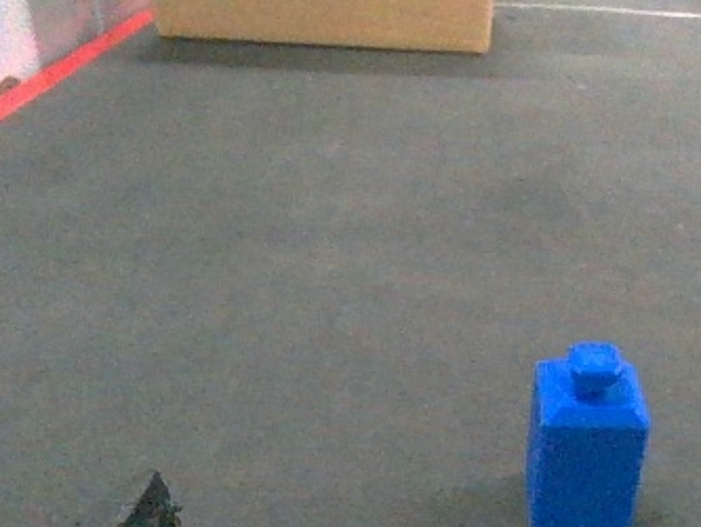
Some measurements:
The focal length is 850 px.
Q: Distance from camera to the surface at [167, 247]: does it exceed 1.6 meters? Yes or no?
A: no
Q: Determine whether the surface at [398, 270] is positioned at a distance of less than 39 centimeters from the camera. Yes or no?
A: no
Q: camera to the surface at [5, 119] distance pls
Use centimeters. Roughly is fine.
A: 94 centimeters
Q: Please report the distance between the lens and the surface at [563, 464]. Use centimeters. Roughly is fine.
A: 35 centimeters
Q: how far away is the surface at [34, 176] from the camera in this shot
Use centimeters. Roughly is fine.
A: 80 centimeters
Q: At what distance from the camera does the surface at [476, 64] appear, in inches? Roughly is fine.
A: 44 inches
